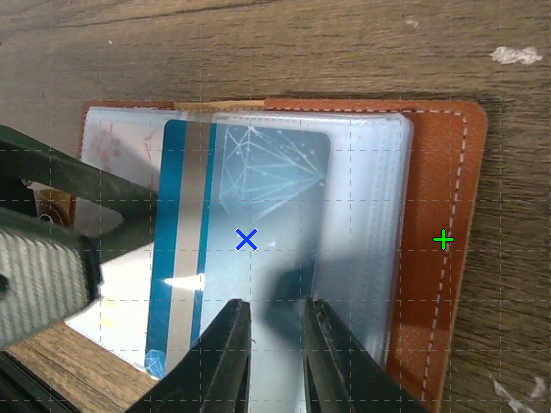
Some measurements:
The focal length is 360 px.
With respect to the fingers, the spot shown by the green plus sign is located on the right.
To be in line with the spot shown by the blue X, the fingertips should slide 9 mm to the left.
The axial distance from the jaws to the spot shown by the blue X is 16 mm.
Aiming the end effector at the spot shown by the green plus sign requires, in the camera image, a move up.
